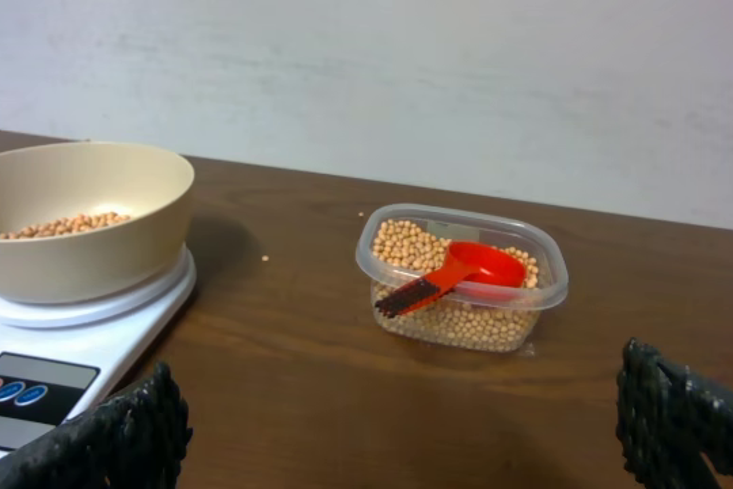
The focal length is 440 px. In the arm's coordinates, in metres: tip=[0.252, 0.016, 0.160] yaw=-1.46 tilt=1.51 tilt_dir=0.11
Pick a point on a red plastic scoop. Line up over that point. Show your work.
Red plastic scoop: pixel (463, 266)
Where the gripper would land: below the picture
Offset right in the picture ≈ 0.061 m
Offset up in the picture ≈ 0.207 m
Picture right, in the arm's axes = (cos(yaw), sin(yaw)) = (cos(-1.46), sin(-1.46)) = (0.111, -0.994)
Picture up, in the arm's axes = (-sin(yaw), cos(yaw)) = (0.994, 0.111)
Move = offset right * picture right + offset up * picture up = 0.061 * (0.111, -0.994) + 0.207 * (0.994, 0.111) = (0.213, -0.038) m
Target = tip + move = (0.252, 0.016) + (0.213, -0.038) = (0.465, -0.022) m
Length of the move = sqrt(0.213^2 + (-0.038)^2) = 0.216 m
Already lined up (within 0.02 m)? 0.216 >= 0.02, so no
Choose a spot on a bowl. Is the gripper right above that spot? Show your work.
Bowl: pixel (41, 184)
Where the gripper would land: below the picture
Offset right in the picture ≈ -0.281 m
Offset up in the picture ≈ 0.268 m
Picture right, in the arm's axes = (cos(yaw), sin(yaw)) = (cos(-1.46), sin(-1.46)) = (0.111, -0.994)
Picture up, in the arm's axes = (-sin(yaw), cos(yaw)) = (0.994, 0.111)
Move = offset right * picture right + offset up * picture up = -0.281 * (0.111, -0.994) + 0.268 * (0.994, 0.111) = (0.235, 0.309) m
Target = tip + move = (0.252, 0.016) + (0.235, 0.309) = (0.487, 0.325) m
Length of the move = sqrt(0.235^2 + 0.309^2) = 0.388 m
Lined up (within 0.02 m)? 0.388 >= 0.02, so no
